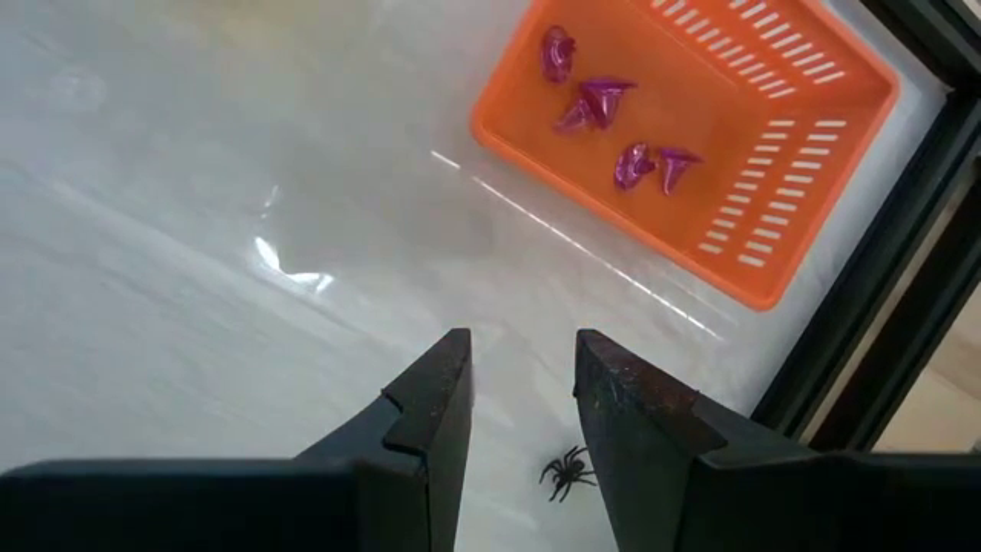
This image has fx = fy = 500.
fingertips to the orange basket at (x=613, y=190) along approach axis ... 0.147 m
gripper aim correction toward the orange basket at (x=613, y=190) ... right by 0.051 m / up by 0.007 m
